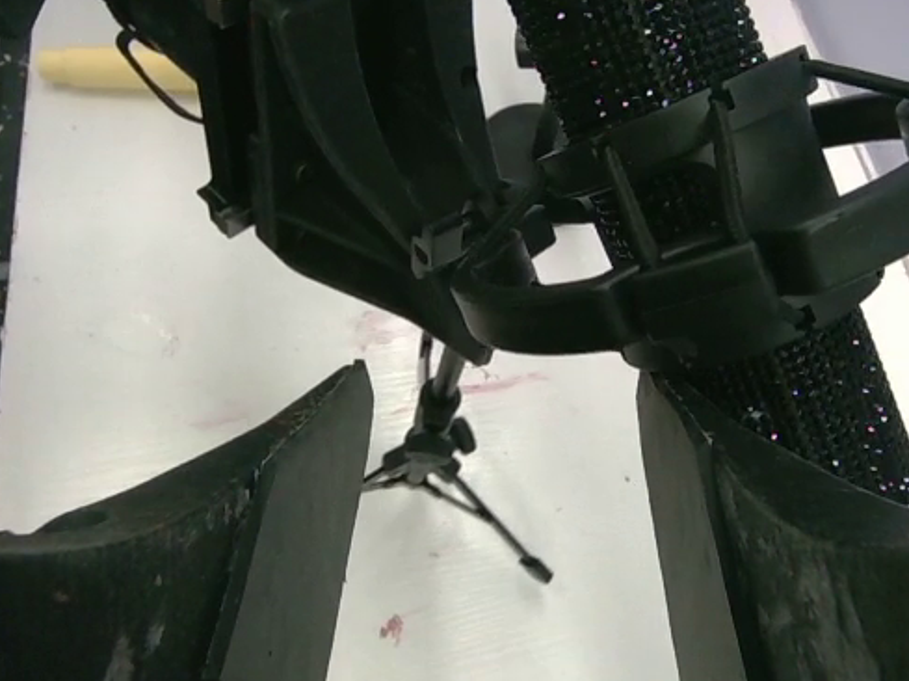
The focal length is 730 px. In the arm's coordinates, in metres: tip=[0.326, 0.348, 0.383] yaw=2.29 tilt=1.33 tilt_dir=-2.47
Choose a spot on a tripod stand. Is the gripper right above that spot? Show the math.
Tripod stand: pixel (428, 434)
Going straight down, the gripper lands at: (414, 562)
Gap right in the picture ≈ -0.005 m
Gap up in the picture ≈ 0.038 m
Picture right, in the arm's axes = (cos(yaw), sin(yaw)) = (cos(2.29), sin(2.29)) = (-0.659, 0.752)
Picture up, in the arm's axes = (-sin(yaw), cos(yaw)) = (-0.752, -0.659)
Move = gap right × picture right + gap up × picture up = -0.005 × (-0.659, 0.752) + 0.038 × (-0.752, -0.659) = (-0.025, -0.029) m
Goal = tip + move = (0.326, 0.348) + (-0.025, -0.029) = (0.301, 0.319) m
Distance to move = √((-0.025)² + (-0.029)²) = 0.038 m
Lined up (within 0.02 m)? 0.038 ≥ 0.02, so no
